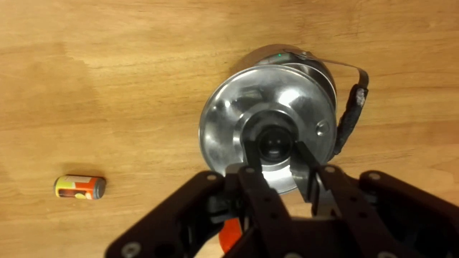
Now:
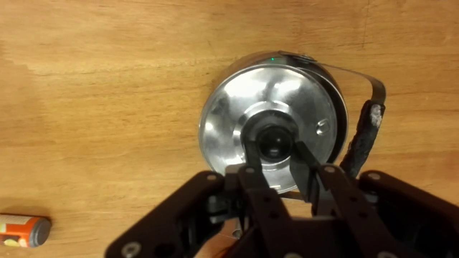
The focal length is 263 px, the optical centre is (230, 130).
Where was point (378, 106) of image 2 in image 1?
[362, 89]
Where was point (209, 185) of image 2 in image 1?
on the gripper
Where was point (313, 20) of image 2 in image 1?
[314, 15]
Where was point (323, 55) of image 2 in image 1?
[323, 44]
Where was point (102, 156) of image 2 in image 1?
[143, 130]
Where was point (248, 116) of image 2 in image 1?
moved
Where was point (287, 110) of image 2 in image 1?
moved
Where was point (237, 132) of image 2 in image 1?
moved
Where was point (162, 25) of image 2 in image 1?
[189, 24]
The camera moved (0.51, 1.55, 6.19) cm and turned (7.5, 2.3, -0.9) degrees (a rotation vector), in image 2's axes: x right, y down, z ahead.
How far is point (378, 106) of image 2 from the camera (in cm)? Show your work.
In image 1: (362, 89)
Lens distortion: small
Without the rotation = (362, 89) rotated by (-7.5, -2.3, 0.9) degrees = (348, 126)
Disparity in x = 348 - 378 = -30 px
Pixels from centre = 348 - 230 = 118 px
Depth = (focal length * move right - pixels from centre * move ahead) / disparity = (263 * 0.51 - 118 * 6.19) / (-30) = (134.13 - 730.42) / (-30) = -596.29 / (-30) = 19.9 cm
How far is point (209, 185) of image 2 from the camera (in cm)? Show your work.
In image 1: it moves with the camera, so can't triangulate
Estimated depth ~ 11.4 cm
